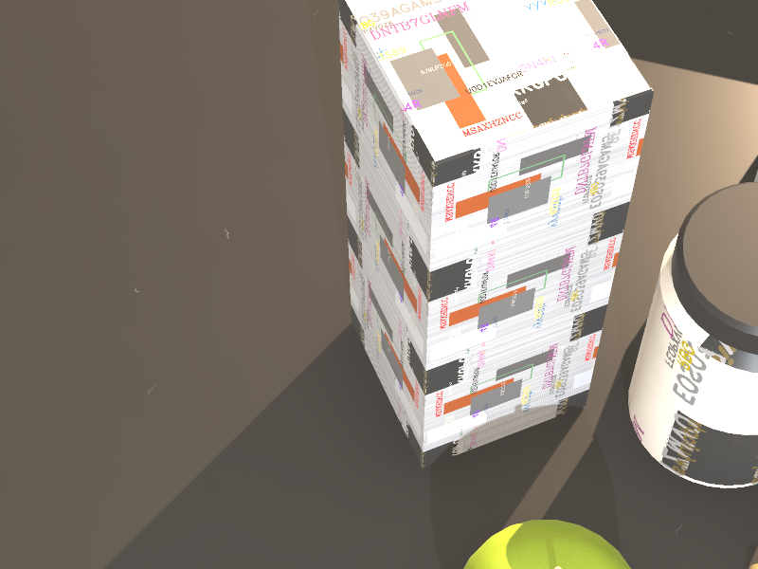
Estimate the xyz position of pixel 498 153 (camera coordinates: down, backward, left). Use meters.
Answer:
(-0.038, -0.446, -0.035)

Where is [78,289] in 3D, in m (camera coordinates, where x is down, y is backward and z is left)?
(0.002, -0.646, 0.127)

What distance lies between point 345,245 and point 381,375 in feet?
0.234

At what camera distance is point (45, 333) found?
63.4cm

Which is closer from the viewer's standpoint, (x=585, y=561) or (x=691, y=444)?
(x=585, y=561)

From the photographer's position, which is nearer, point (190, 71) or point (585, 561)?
point (585, 561)

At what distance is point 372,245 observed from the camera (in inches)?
21.59

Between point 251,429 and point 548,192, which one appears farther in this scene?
point 251,429

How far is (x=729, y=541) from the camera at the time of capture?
581 millimetres

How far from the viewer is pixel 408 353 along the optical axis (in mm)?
552

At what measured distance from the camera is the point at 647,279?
2.124 feet

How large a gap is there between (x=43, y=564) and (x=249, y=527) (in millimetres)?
79

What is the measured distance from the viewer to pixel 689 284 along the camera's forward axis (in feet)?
1.681

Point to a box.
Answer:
(484, 205)

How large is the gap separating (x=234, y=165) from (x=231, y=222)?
31 millimetres

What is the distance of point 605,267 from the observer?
528mm

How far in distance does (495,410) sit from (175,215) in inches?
6.93

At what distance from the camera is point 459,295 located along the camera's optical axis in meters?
0.502
